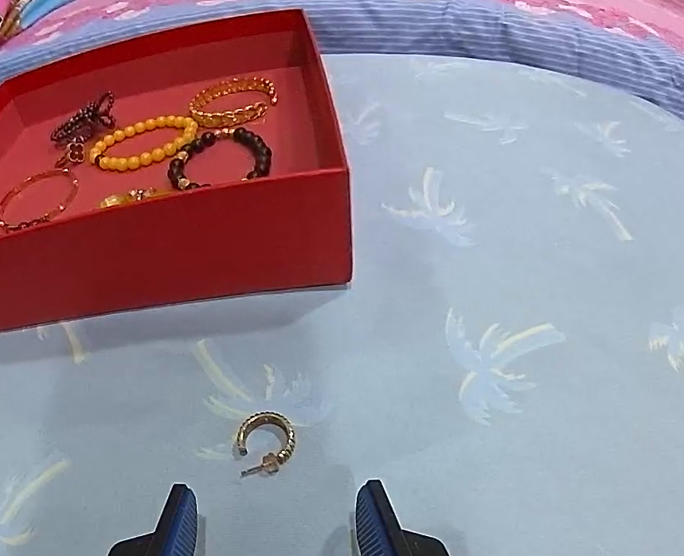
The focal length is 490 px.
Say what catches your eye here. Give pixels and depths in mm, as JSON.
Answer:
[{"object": "round table", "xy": [550, 399], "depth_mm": 150}, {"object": "red tray", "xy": [112, 272], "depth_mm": 165}]

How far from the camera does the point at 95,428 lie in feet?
0.48

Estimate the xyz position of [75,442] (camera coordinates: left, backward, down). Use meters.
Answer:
(0.090, -0.142, 0.053)

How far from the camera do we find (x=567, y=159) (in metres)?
0.25

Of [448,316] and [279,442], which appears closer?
[279,442]

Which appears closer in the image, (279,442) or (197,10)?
(279,442)

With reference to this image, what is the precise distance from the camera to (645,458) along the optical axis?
13.3 centimetres

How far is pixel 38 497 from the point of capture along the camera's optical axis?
0.13m

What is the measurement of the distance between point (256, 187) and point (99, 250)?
0.06 metres

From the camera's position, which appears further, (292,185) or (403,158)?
(403,158)

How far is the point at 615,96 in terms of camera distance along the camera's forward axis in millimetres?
331

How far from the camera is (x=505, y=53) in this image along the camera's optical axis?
1.269 feet

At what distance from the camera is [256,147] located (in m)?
0.25

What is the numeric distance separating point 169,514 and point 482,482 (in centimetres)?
8.9

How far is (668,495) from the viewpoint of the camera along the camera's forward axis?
0.406 feet

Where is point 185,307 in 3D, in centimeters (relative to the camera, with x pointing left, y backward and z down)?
(5.9, -18.2, 1.0)

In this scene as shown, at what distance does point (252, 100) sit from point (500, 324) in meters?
0.22

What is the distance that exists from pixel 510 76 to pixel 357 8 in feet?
0.47
